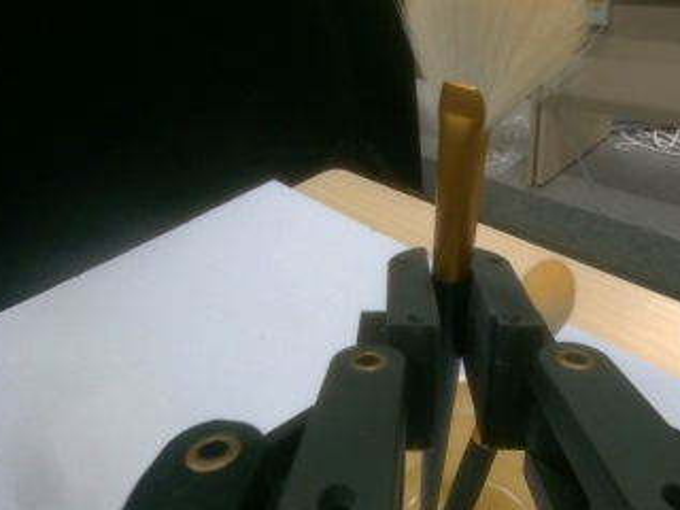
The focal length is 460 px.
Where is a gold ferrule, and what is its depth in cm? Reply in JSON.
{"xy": [462, 109], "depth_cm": 8.1}
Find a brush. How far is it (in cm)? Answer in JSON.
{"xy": [481, 73], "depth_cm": 8.2}
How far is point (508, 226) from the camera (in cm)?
168.3
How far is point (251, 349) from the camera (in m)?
0.37
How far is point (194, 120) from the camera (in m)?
1.02
